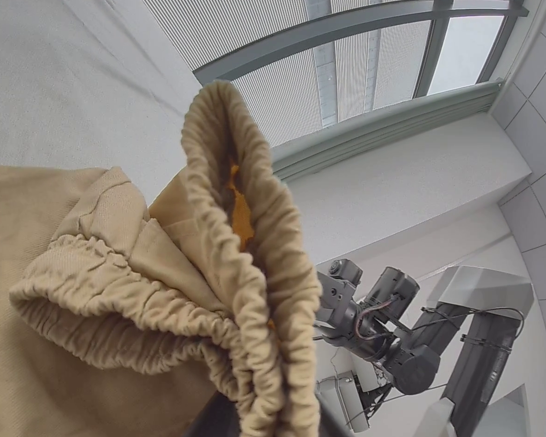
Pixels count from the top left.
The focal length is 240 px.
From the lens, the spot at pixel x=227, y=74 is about 1.18 meters away.
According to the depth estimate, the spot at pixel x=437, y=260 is 2.37 meters from the camera.
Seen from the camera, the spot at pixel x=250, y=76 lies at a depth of 1.25 meters.
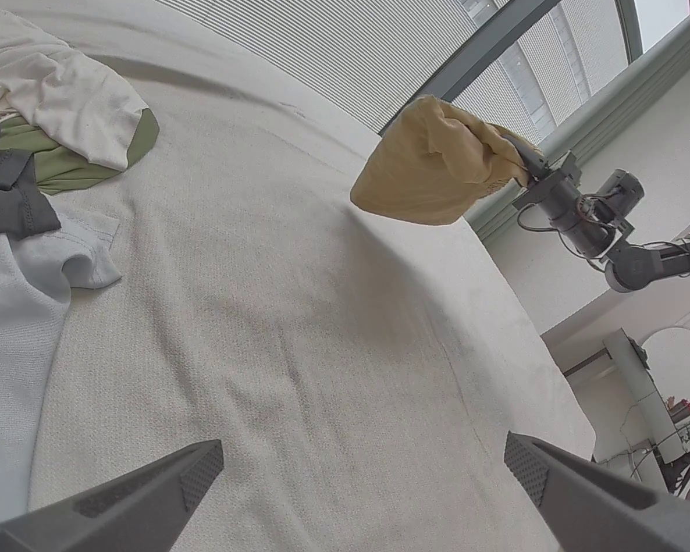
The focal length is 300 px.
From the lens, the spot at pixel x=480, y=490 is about 0.28 meters away.
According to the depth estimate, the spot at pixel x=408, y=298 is 0.45 meters from the camera.
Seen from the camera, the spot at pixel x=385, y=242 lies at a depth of 0.52 meters.
